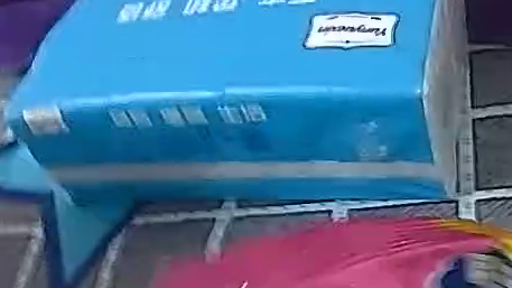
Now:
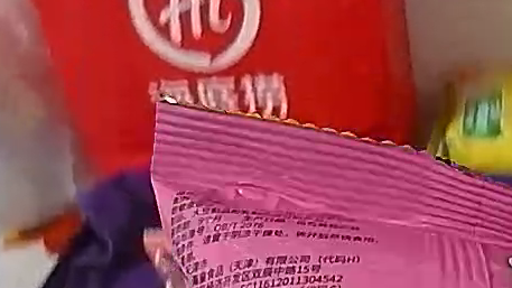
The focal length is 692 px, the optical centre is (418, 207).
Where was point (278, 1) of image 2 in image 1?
out of view
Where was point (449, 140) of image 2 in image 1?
out of view
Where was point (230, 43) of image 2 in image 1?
out of view
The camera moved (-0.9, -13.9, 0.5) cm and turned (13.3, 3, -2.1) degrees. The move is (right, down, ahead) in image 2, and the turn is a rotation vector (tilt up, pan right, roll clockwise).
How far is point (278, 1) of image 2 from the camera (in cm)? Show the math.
Match in image 1: out of view, so can't triangulate
Depth ≈ 36.9 cm
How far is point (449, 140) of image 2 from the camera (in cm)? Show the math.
Match in image 1: out of view, so can't triangulate
Depth ≈ 44.0 cm
